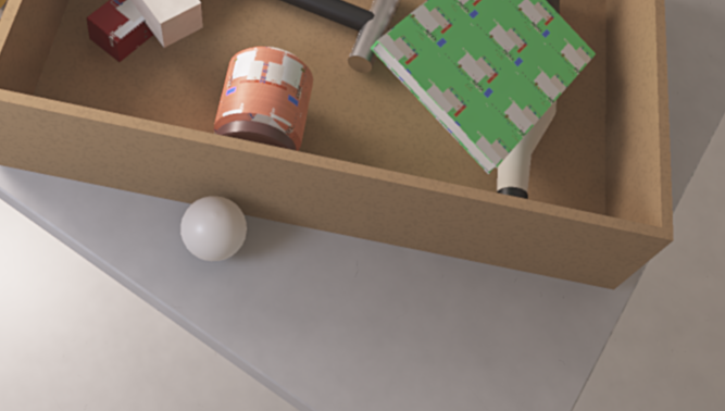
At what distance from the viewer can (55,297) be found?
4.570ft

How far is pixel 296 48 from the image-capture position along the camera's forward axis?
0.932m

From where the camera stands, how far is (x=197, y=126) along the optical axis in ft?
2.853

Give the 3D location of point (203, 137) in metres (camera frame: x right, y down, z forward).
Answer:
(-0.131, -0.056, 0.733)

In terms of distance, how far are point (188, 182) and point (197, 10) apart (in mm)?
174

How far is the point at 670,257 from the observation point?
5.348 ft

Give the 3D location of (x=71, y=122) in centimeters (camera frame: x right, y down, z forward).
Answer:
(-24.1, -6.9, 73.0)

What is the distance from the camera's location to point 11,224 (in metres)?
1.431

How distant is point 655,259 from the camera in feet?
5.324

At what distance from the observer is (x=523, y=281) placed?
864mm

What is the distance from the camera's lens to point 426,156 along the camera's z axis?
0.902m

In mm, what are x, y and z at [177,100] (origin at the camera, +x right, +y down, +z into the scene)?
(-183, -104, 878)

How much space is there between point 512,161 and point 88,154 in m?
0.392

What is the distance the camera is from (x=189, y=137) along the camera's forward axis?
0.730 m
